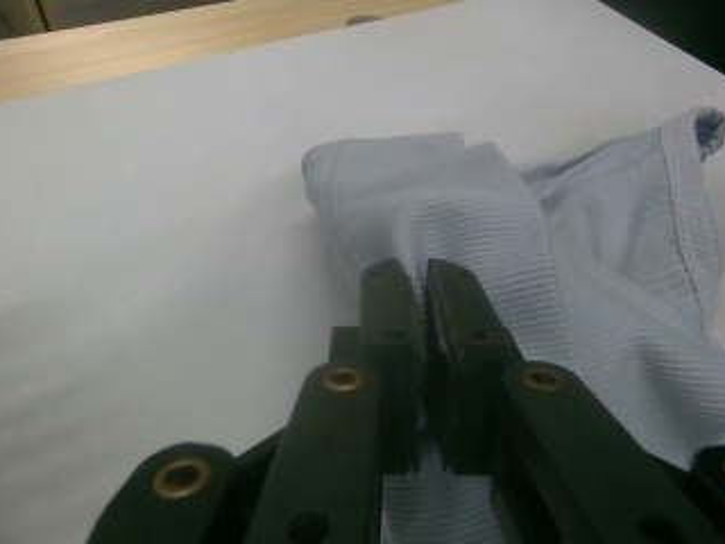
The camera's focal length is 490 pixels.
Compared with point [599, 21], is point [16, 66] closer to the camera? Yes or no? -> yes
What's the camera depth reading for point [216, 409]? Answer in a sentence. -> I'd say 19.5 cm.
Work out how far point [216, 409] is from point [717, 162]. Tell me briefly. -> About 38.8 cm.
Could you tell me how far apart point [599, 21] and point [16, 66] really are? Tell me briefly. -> Roughly 49.7 cm in a straight line.
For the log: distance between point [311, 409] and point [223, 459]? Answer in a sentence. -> That's roughly 1.2 cm.
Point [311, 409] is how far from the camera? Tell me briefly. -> 6.5 cm or so.
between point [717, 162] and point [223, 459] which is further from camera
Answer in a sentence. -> Point [717, 162] is more distant.
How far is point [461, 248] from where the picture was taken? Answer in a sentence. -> I'd estimate 13.9 cm.
